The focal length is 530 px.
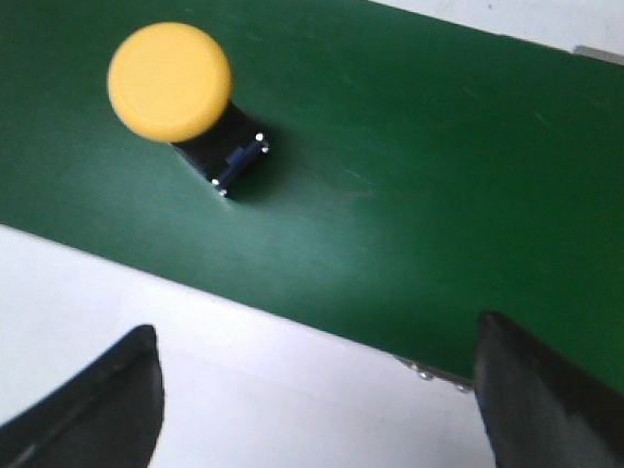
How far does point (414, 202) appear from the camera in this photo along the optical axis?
0.231 m

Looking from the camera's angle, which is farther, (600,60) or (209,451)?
(209,451)

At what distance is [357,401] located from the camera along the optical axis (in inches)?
11.31

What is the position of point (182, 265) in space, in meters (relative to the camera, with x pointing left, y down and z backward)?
(0.056, 0.013, -0.232)

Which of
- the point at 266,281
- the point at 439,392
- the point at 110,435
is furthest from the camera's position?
the point at 439,392

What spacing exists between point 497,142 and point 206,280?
5.48 inches

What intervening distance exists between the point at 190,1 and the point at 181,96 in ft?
0.385

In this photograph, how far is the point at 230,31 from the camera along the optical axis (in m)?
0.245

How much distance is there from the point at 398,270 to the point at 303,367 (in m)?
0.094

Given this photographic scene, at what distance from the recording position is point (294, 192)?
0.234 m

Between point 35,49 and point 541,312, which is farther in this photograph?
point 35,49

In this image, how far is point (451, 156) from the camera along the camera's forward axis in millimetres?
233

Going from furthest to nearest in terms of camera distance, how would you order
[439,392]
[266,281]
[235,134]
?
[439,392] > [266,281] > [235,134]

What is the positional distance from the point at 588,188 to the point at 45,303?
28.0cm

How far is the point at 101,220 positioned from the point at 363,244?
0.114m

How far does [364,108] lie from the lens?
0.780 feet

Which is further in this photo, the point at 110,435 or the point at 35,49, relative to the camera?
the point at 35,49

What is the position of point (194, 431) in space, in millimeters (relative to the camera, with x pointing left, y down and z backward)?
(62, 104, -289)

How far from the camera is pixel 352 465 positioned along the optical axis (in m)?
0.283

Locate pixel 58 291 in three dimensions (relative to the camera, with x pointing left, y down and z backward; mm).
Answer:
(141, 32, -302)

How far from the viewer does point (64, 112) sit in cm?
24.3

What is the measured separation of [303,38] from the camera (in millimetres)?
243

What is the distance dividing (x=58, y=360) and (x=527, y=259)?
9.64 inches
